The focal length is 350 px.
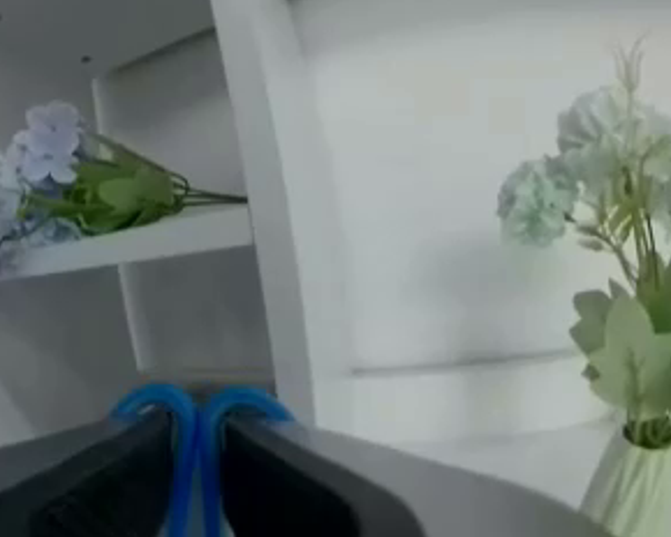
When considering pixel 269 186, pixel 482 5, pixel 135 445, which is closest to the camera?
pixel 135 445

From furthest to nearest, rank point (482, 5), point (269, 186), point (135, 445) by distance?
point (482, 5) > point (269, 186) > point (135, 445)

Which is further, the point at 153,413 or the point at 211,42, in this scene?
the point at 211,42

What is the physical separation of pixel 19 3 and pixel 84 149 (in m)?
0.176

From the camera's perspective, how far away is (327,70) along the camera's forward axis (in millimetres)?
356

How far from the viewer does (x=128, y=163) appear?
0.639 ft

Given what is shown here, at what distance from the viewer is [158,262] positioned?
0.389 m

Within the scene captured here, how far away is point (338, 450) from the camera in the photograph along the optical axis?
0.284ft

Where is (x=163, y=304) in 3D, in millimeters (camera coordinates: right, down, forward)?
(-209, 48, 396)

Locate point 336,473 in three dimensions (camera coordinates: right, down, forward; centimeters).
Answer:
(0.3, 4.4, 7.3)

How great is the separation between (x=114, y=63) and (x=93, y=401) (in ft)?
1.359

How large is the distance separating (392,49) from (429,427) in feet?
1.300

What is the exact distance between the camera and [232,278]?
389 millimetres

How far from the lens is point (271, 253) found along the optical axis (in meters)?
0.129

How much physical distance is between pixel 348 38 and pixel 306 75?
61 mm

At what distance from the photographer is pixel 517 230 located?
0.562 feet

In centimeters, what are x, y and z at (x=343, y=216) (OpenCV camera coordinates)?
(0.9, -5.4, 37.8)

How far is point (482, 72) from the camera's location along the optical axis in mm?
345

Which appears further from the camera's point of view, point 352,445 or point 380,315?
point 380,315

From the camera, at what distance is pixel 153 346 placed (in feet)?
1.326

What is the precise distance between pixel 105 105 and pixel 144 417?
43.7cm

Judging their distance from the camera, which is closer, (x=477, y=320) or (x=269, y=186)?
(x=269, y=186)

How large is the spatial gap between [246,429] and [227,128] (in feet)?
1.131
